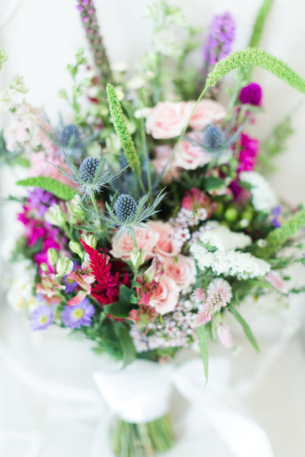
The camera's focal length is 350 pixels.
Work out how far the white statice cluster at (227, 254) is from the green millet grass plume at (122, 129). Roughly is fine. About 14cm.
